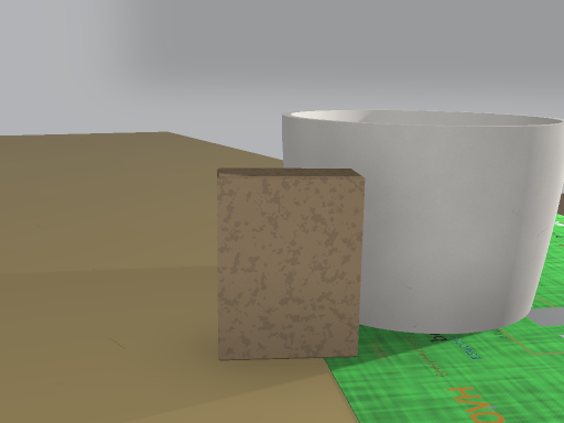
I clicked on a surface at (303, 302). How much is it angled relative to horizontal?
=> Approx. 90 deg
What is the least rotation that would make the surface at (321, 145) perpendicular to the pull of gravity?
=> Approx. 88 deg
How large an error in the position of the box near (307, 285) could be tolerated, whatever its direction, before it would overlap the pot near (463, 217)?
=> Approx. 0.5 centimeters
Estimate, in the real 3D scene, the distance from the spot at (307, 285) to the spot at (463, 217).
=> Approx. 7.2 centimeters
